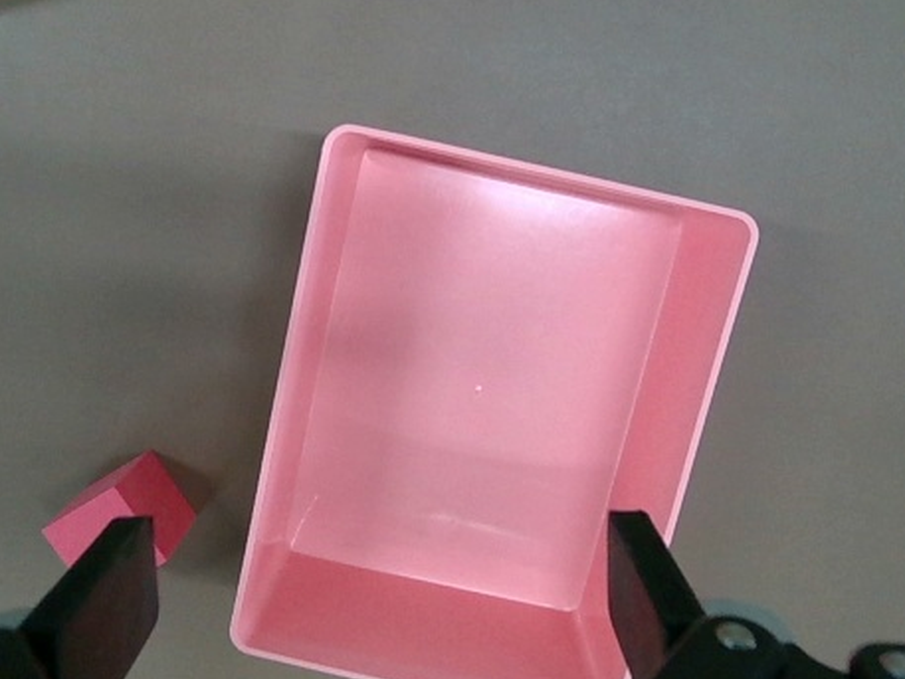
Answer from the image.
**Side offset from my fingertips to the pink rectangular plastic bin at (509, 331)? (in cm) Format: JSON Positive means right.**
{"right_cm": 6.7}

**Suppose you drive the end effector forward by 25 centimetres. Would you still come up short of the pink rectangular plastic bin? Format: JSON**
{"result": true}

